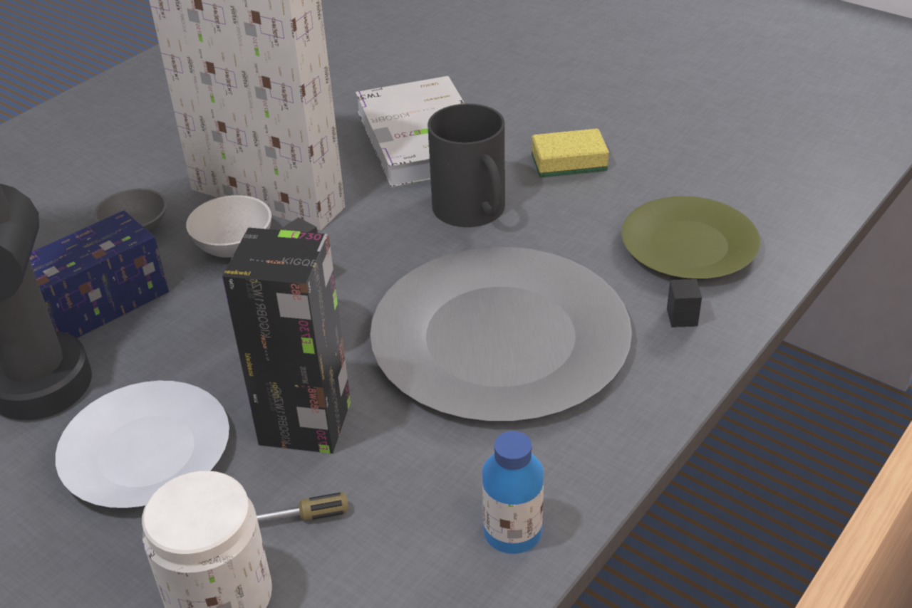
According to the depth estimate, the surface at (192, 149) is 1.33 metres from the camera.
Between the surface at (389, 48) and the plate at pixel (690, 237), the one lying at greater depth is the surface at (389, 48).
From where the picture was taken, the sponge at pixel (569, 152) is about 1.36 metres away.
